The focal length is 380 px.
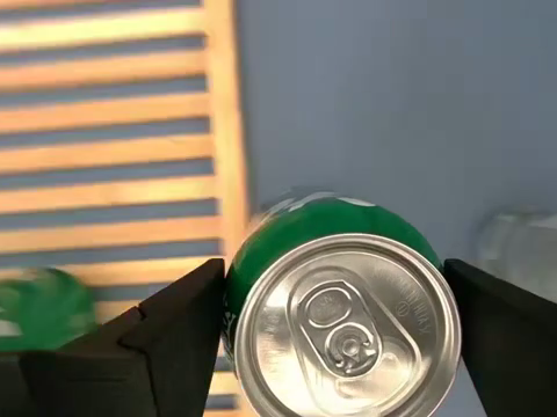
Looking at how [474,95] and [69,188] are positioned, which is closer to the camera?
[474,95]

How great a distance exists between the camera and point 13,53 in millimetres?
266

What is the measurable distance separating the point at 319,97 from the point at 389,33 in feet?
0.203

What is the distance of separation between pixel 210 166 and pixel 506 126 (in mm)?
199

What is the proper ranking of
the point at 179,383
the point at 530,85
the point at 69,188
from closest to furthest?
the point at 179,383 < the point at 530,85 < the point at 69,188

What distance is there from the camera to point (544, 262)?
17.3 cm

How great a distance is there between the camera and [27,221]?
0.272m

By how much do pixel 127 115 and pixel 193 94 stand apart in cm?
4.8

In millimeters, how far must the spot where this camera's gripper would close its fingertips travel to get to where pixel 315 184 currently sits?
148

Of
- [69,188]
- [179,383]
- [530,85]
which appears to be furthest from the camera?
[69,188]

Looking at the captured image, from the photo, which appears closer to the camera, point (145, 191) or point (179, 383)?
point (179, 383)

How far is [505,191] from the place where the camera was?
0.241 m

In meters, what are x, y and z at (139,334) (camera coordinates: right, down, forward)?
(-0.024, 0.022, 0.065)

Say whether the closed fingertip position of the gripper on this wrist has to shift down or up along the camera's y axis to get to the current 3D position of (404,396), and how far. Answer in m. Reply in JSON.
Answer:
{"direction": "down", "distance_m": 0.025}

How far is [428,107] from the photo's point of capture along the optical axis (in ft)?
0.796

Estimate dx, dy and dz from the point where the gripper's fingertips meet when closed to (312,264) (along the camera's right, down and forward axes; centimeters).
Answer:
(-0.9, -0.7, -2.1)

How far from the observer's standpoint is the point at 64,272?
10.33 inches

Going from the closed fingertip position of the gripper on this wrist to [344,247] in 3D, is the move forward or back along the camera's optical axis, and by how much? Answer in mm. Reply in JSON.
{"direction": "back", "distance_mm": 22}

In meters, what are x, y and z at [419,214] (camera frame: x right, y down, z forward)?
(0.095, 0.004, 0.247)

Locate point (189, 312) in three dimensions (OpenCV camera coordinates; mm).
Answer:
(-18, 21, 76)

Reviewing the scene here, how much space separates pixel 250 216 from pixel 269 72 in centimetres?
9.6

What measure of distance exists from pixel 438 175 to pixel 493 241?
0.178ft

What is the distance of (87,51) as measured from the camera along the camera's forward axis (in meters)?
0.261

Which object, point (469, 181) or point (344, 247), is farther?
point (469, 181)

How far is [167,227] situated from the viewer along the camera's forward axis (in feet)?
0.858

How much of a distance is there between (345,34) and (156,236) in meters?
0.186

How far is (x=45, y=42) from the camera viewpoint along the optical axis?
262mm
